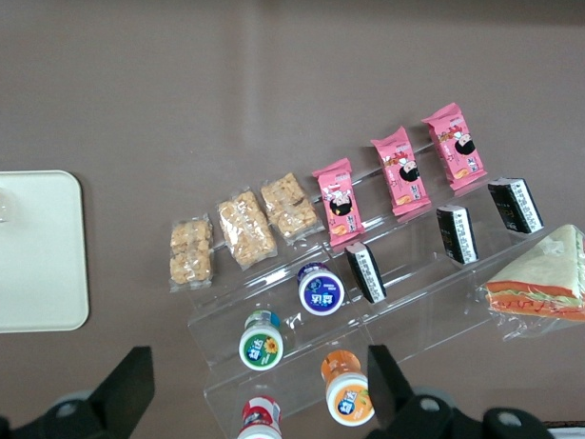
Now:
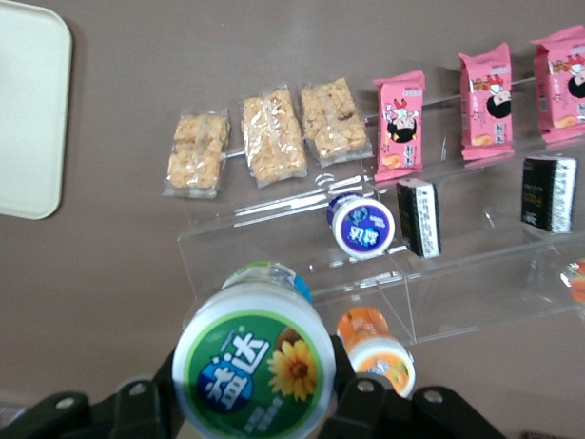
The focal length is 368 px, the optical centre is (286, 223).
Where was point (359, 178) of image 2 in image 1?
[318, 246]
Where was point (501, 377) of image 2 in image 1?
[479, 380]
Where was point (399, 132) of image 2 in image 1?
[340, 208]
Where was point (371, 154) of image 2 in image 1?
[323, 227]
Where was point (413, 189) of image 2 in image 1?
[353, 254]
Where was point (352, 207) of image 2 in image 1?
[308, 280]
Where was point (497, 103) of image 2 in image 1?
[407, 171]
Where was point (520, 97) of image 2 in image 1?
[430, 155]
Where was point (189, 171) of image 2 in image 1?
[187, 270]
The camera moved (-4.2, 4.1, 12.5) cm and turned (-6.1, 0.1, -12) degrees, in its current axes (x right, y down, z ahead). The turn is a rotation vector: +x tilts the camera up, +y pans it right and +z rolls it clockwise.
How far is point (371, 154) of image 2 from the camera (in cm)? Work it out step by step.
In image 1: (323, 227)
Lens distortion: small
With the camera's turn undone = (323, 227) rotated by (6.1, -0.1, 12) degrees = (325, 196)
Parallax in x = 325 - 371 = -46 px
Pixels from centre = 325 - 286 = 39 px
Depth = (focal length × move right - pixels from centre × move ahead) / parallax = (368 × (-4.2) - 39 × 12.5) / (-46) = (-1545.6 - 487.5) / (-46) = -2033.1 / (-46) = 44.2 cm
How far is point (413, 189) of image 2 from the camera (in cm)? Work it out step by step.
In image 1: (353, 254)
Lens distortion: small
With the camera's turn undone = (353, 254) rotated by (6.1, -0.1, 12) degrees = (348, 228)
Parallax in x = 348 - 413 = -65 px
Pixels from centre = 348 - 286 = 62 px
Depth = (focal length × move right - pixels from centre × move ahead) / parallax = (368 × (-4.2) - 62 × 12.5) / (-65) = (-1545.6 - 775) / (-65) = -2320.6 / (-65) = 35.7 cm
